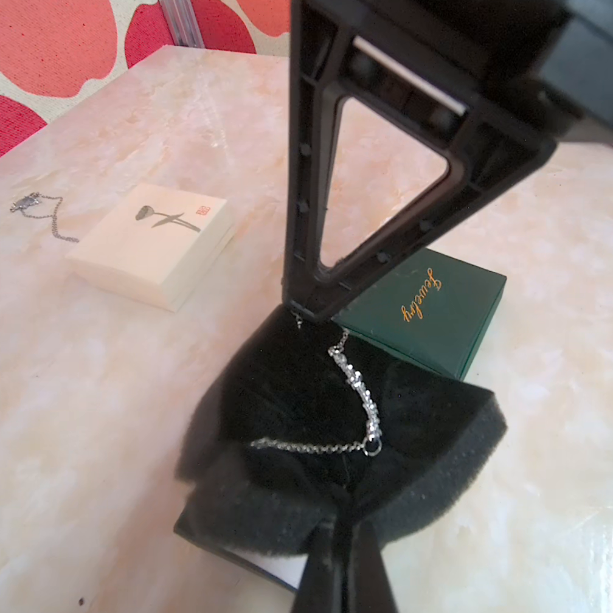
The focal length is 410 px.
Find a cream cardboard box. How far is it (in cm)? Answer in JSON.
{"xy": [146, 254], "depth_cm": 29.4}
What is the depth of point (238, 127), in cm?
46.4
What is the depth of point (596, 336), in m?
0.260
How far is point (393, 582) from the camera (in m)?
0.191
